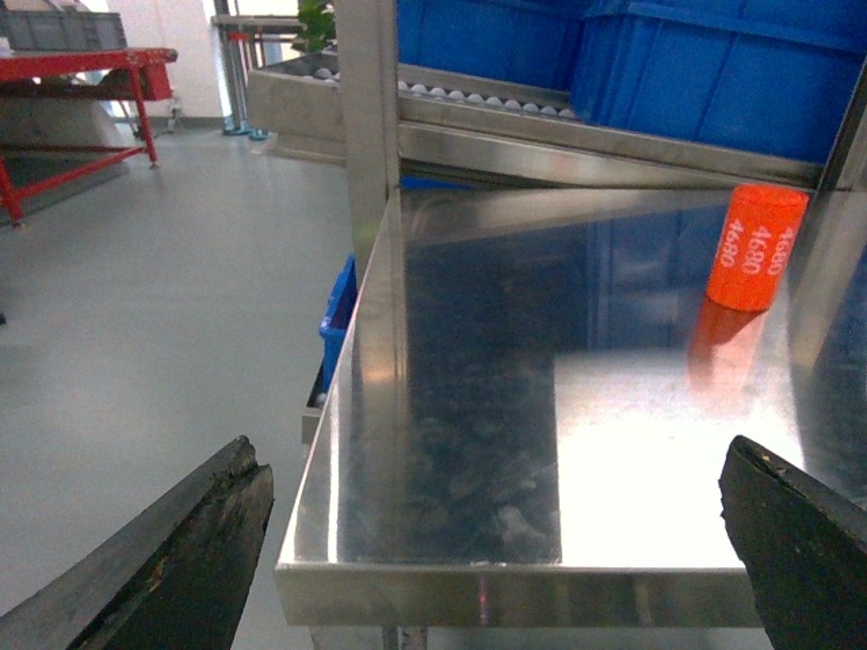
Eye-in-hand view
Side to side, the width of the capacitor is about 4.8 cm.
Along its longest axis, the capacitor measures 9.4 cm.
